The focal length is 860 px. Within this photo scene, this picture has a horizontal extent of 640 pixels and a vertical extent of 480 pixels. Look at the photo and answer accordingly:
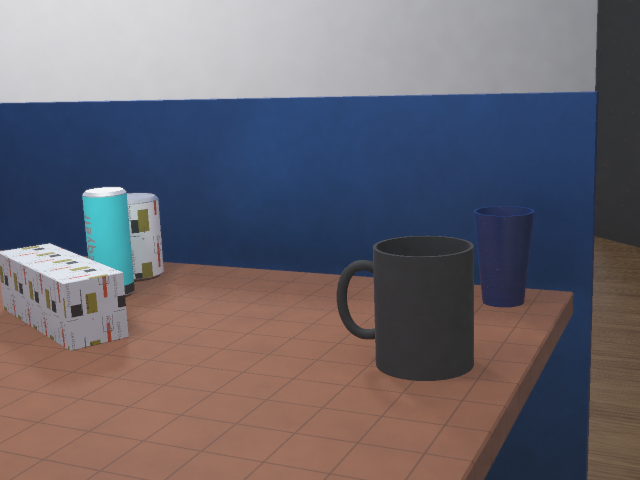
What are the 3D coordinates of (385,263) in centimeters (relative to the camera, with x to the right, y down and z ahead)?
(5.8, 2.1, 75.7)

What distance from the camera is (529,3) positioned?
180.45 inches

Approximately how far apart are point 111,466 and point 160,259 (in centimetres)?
57.0

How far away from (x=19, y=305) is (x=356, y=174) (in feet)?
1.576

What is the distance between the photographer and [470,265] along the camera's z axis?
762mm

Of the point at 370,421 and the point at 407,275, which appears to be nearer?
the point at 370,421

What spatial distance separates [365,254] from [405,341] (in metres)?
0.470

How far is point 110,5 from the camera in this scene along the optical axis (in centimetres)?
380.8

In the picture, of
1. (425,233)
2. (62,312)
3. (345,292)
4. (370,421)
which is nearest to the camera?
(370,421)

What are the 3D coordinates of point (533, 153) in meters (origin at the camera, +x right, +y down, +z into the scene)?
(0.272, -0.110, 1.098)

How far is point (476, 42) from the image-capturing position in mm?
4508

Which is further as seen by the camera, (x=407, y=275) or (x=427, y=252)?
(x=427, y=252)

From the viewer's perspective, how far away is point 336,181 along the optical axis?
1219 mm

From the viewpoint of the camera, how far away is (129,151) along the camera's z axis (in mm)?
1355

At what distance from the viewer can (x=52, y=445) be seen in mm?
659

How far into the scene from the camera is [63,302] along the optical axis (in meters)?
0.870

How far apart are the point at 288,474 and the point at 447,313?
0.738ft
